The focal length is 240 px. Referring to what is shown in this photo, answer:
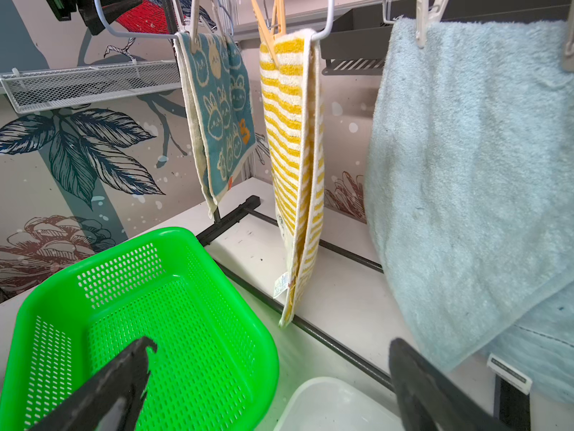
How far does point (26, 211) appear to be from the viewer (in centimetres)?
49.2

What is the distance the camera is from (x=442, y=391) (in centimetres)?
7.2

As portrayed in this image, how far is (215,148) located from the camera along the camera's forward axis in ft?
1.262

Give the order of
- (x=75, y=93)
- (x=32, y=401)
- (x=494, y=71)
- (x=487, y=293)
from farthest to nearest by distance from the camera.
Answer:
(x=75, y=93), (x=32, y=401), (x=487, y=293), (x=494, y=71)

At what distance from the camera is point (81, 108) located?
510 millimetres

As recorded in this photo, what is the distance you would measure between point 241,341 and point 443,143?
0.332 meters

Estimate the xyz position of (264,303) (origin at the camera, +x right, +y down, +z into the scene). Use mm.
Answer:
(-42, 150, 442)

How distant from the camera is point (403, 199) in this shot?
338mm

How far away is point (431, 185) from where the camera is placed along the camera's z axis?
29.2cm

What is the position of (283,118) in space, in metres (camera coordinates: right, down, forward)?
(-0.004, -0.099, 0.262)

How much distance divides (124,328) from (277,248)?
0.328 metres

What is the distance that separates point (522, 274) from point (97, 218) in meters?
0.792

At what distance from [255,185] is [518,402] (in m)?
0.712

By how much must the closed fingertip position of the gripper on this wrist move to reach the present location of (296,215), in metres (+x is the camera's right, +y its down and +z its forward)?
(0.016, -0.050, 0.156)

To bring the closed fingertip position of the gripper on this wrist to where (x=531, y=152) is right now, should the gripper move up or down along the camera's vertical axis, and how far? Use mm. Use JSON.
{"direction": "up", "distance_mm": 93}

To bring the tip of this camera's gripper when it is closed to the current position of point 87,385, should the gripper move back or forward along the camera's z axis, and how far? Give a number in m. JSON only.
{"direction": "back", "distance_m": 0.030}

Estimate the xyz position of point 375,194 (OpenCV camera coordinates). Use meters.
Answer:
(0.135, -0.031, 0.388)

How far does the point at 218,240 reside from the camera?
0.597 m

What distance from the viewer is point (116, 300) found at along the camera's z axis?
43.5 cm

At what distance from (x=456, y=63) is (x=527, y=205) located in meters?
0.130

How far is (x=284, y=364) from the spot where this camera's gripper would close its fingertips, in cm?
30.9

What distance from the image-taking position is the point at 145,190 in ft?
2.205

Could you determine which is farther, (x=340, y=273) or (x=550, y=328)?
(x=340, y=273)

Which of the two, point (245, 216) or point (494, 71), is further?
point (245, 216)

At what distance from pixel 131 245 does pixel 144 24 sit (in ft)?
1.633

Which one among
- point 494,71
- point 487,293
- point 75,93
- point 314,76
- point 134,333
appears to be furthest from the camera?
point 75,93

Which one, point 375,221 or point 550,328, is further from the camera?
point 375,221
